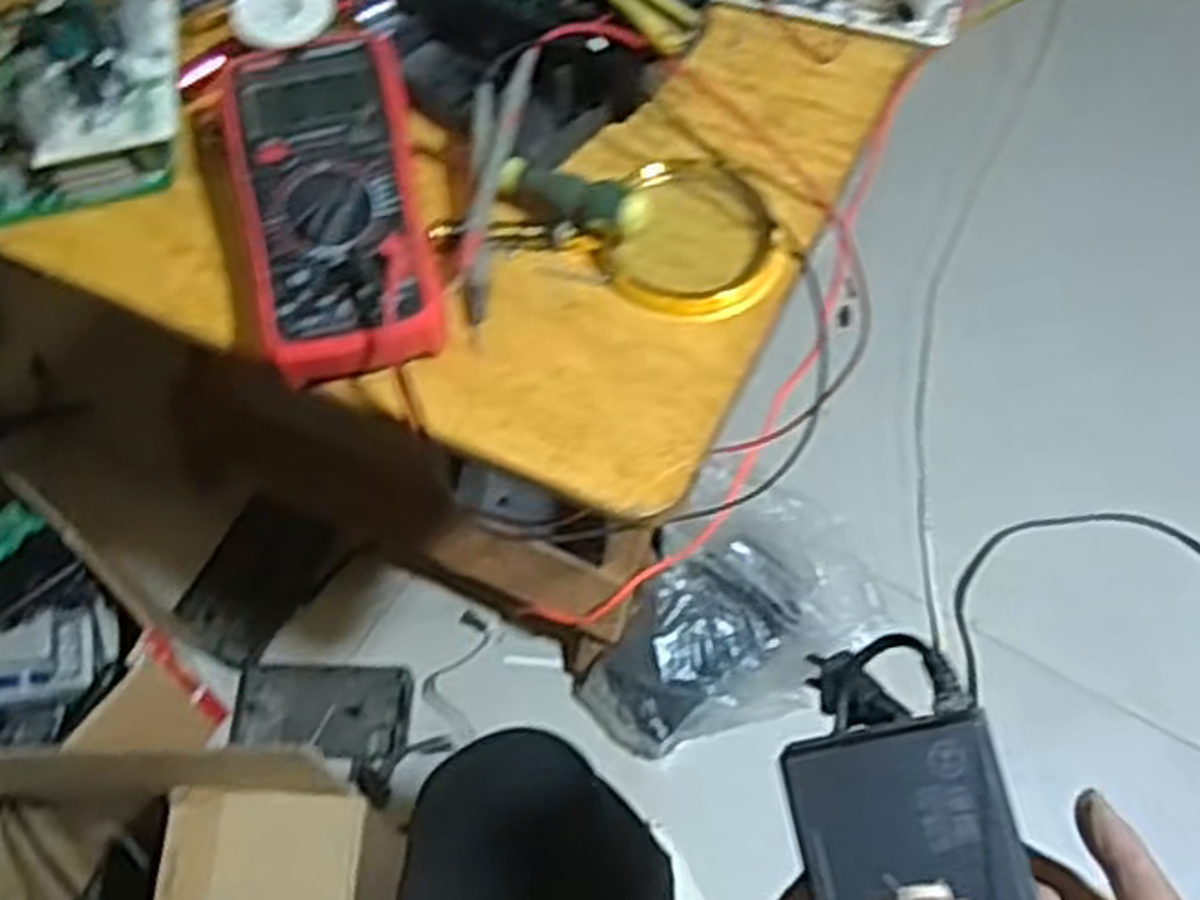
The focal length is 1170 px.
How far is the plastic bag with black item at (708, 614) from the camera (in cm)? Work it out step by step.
Endpoints: (606, 734), (842, 541)
Actual size ≈ 26.6 cm
Size in pixels = √((842 − 606)² + (734 − 541)²) = 305 px
Depth = focal length × actual size / size in pixels = 1170 × 26.6 / 305 = 102.0 cm
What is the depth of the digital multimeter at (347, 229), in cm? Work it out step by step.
Endpoints: (299, 48), (360, 376)
Actual size ≈ 16.7 cm
Size in pixels = √((360 − 299)² + (376 − 48)²) = 334 px
Depth = focal length × actual size / size in pixels = 1170 × 16.7 / 334 = 58.5 cm
